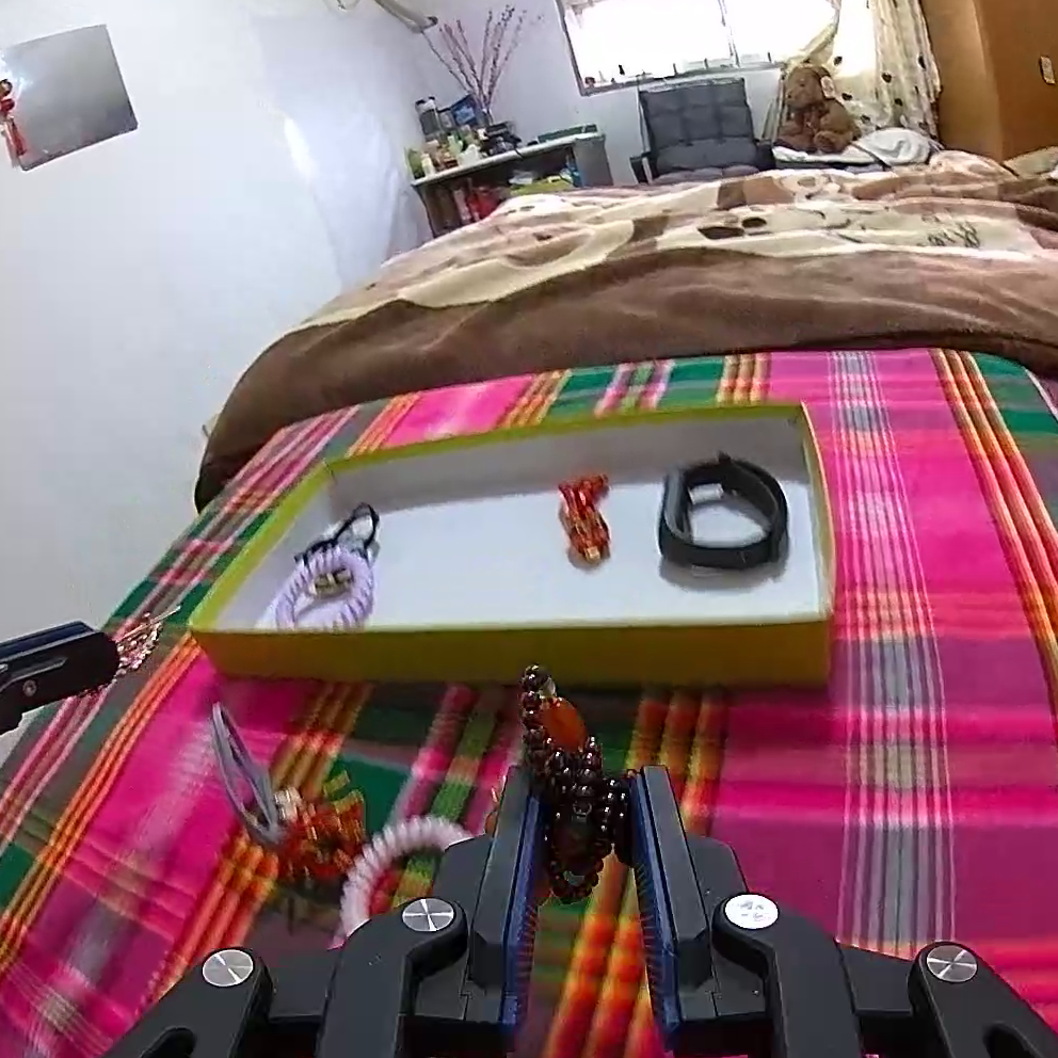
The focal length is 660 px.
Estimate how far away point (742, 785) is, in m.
0.192
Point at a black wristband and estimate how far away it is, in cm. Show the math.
Pixel: (748, 482)
Edges: (663, 504), (788, 523)
Size in the image = √((788 - 663)² + (523 - 504)²) = 126 px
True size ≈ 5.3 cm
Depth = focal length · true size / size in the image = 660 · 5.3 / 126 = 27.8 cm
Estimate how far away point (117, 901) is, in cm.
20.4
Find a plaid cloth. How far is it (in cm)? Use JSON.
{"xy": [1003, 775], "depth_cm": 16.7}
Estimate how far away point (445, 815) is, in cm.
21.0
